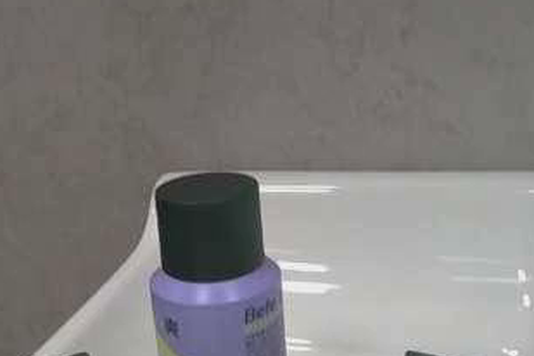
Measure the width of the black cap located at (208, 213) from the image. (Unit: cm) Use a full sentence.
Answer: From the image, the width of the black cap located at (208, 213) is estimated at 3.1 centimeters.
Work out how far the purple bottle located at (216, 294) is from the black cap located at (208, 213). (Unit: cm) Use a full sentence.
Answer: A straight line from the purple bottle located at (216, 294) to the black cap located at (208, 213) would be 2.5 centimeters long.
